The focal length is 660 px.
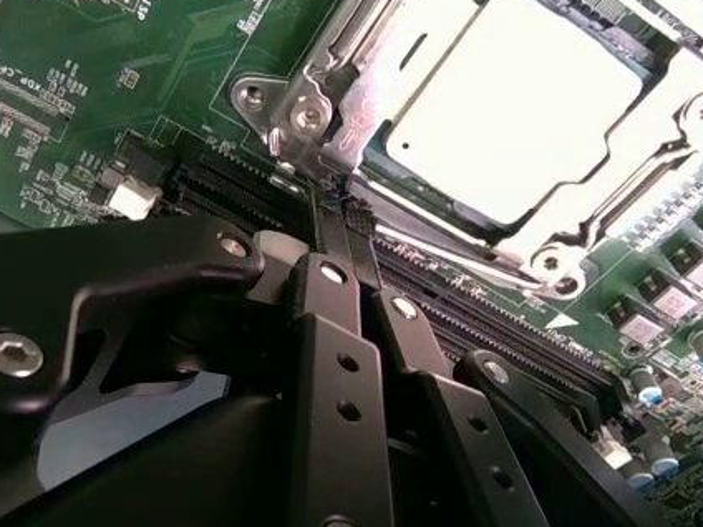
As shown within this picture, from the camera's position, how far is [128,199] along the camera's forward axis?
14.0 cm

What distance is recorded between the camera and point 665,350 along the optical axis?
191 mm

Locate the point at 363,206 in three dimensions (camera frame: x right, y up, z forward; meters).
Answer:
(0.003, 0.013, 0.156)

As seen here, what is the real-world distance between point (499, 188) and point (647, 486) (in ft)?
0.427

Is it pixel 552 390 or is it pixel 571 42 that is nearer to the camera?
pixel 571 42

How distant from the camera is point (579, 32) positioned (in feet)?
0.438

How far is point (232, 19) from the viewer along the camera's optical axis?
13.6 cm

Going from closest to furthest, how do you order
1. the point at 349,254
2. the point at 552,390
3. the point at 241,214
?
the point at 349,254 < the point at 241,214 < the point at 552,390

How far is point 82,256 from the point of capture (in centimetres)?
8.7

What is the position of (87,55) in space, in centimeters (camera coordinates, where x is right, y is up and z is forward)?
(-5.8, 4.6, 13.9)

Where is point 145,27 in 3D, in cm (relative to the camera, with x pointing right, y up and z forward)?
(-4.4, 5.1, 13.7)

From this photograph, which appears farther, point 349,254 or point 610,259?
point 610,259

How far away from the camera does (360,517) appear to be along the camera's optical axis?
0.068 m

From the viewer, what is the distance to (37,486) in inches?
2.62

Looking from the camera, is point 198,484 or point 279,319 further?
point 279,319

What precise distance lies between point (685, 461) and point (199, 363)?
178 mm

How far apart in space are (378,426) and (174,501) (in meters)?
0.028

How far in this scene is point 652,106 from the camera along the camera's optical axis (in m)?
0.143

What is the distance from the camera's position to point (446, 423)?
9.3 centimetres

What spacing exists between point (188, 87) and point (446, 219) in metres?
0.069

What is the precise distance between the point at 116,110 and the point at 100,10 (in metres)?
0.022

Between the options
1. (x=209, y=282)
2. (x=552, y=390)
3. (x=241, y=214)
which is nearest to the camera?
(x=209, y=282)

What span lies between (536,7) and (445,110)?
0.084ft
